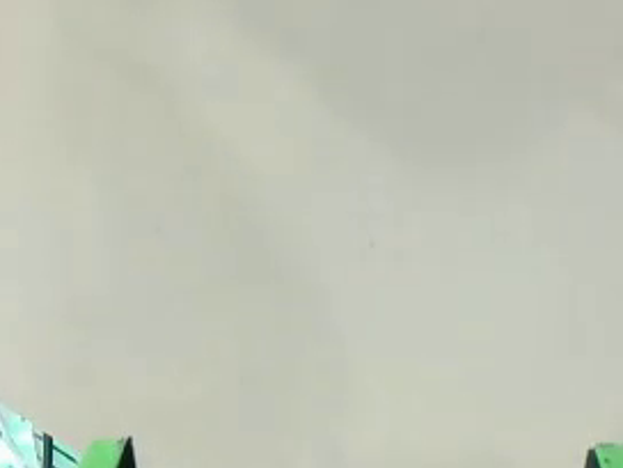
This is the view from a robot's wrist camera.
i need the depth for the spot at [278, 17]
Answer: 13.1 inches
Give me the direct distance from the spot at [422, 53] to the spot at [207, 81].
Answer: 4.5 inches
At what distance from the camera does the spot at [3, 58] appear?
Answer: 18.4 inches
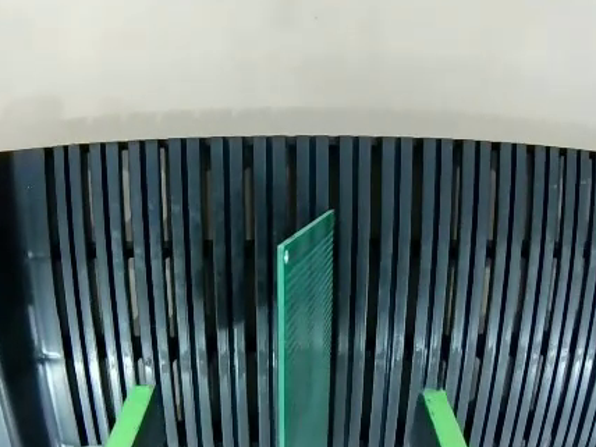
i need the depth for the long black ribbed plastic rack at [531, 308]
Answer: 7.6 inches
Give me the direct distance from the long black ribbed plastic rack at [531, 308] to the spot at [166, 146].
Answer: 6.4 inches
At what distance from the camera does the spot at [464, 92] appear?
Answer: 7.9 inches
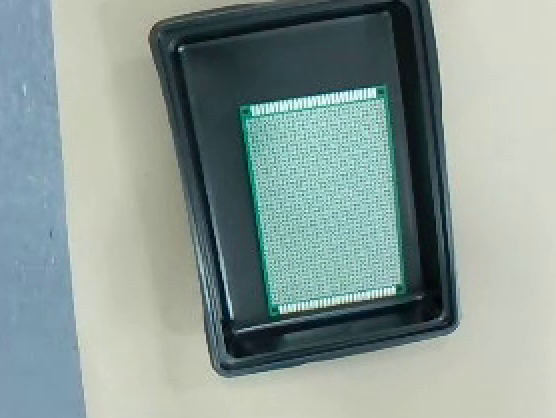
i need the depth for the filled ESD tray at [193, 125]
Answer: 14.3 inches
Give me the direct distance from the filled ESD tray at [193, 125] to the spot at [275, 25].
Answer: 2.6 inches
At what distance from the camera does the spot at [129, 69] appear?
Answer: 14.4 inches
